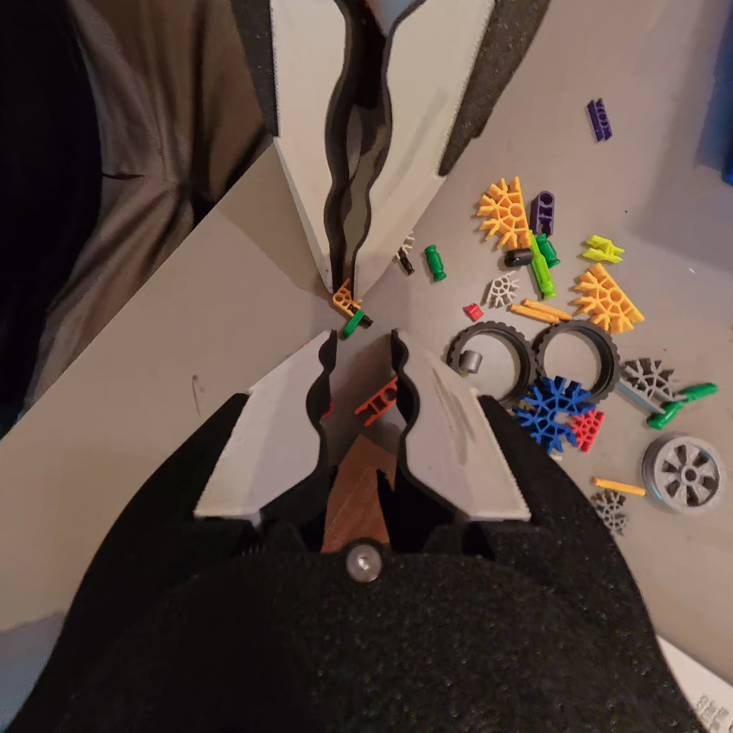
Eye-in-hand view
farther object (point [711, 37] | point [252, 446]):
point [711, 37]
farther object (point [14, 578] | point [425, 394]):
point [14, 578]
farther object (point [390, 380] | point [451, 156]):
point [390, 380]
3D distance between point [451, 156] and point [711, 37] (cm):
23
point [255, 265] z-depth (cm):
16
